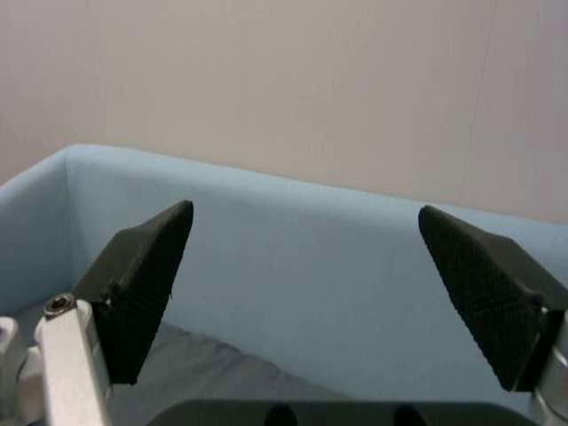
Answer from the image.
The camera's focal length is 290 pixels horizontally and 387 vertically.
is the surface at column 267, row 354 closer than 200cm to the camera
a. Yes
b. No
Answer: a
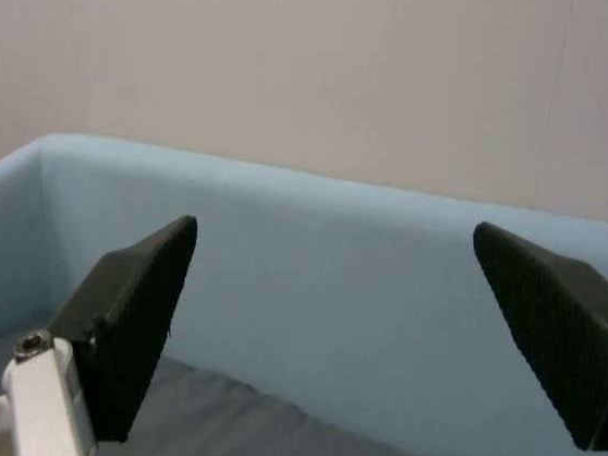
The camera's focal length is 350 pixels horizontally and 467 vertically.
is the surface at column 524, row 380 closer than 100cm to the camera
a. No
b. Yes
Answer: b
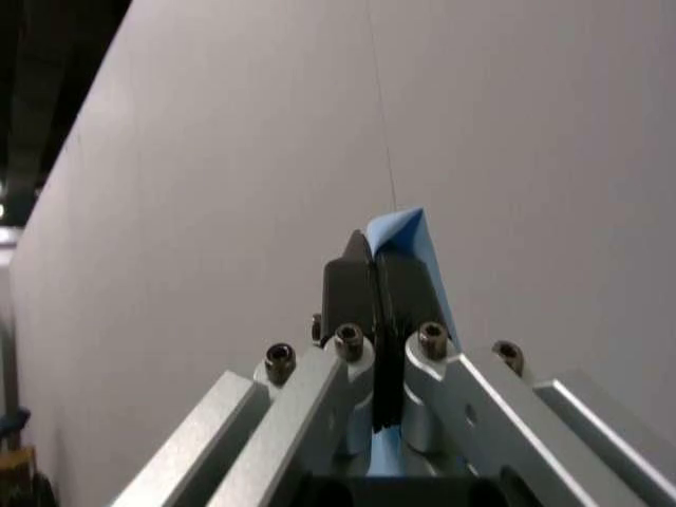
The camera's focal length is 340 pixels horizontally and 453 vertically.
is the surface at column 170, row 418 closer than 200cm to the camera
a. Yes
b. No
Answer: a
